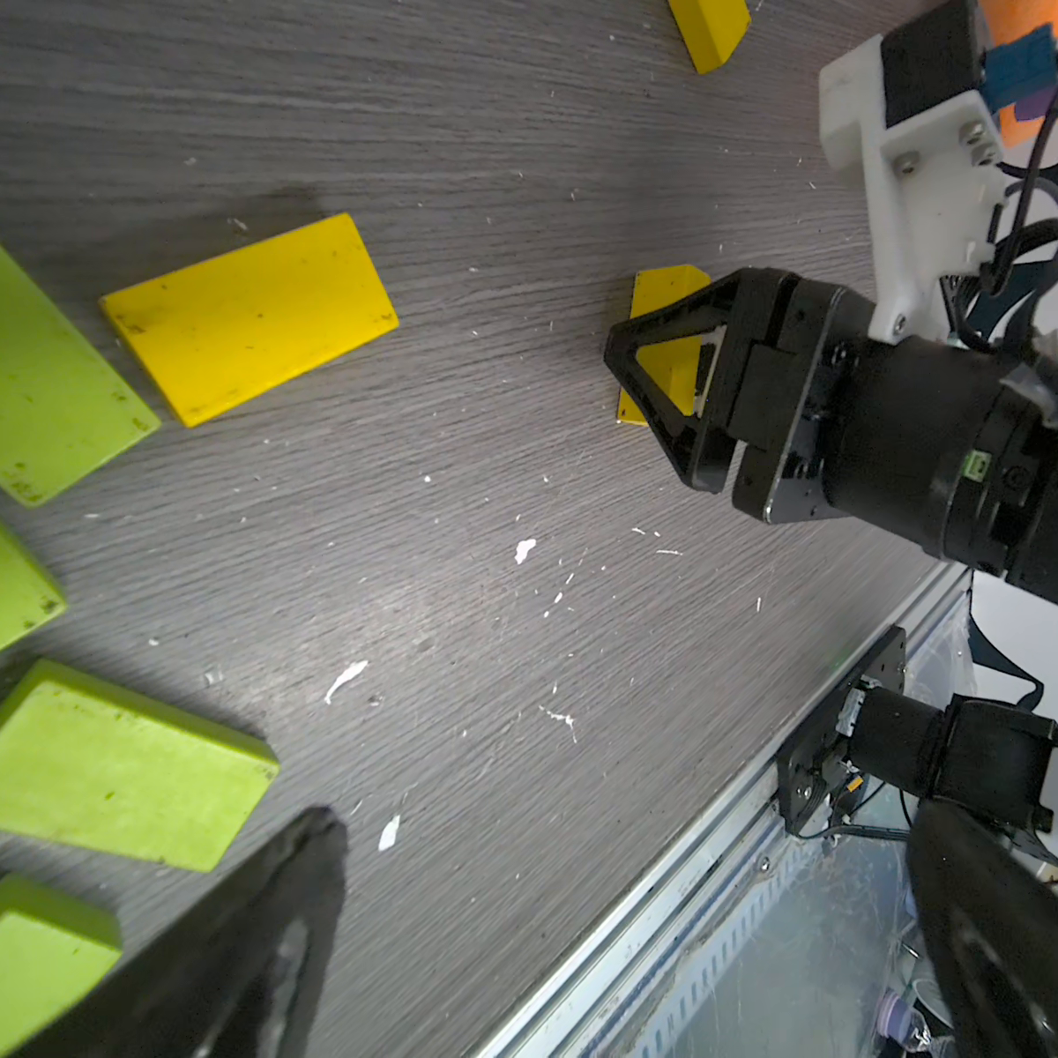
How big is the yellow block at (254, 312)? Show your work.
True size ≈ 5.9 cm
Opposite edges: (144, 364), (369, 260)
Size in pixels = √((369 - 144)² + (364 - 260)²) = 248 px
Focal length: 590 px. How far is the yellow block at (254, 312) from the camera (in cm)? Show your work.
Distance from the camera = focal length · true size / size in pixels = 590 · 5.9 / 248 = 14.0 cm
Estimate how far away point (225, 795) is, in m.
0.16
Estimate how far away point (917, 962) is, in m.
0.69
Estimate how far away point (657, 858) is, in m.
0.33
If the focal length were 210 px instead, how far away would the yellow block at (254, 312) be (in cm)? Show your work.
Distance from the camera = focal length · true size / size in pixels = 210 · 5.9 / 248 = 5.0 cm
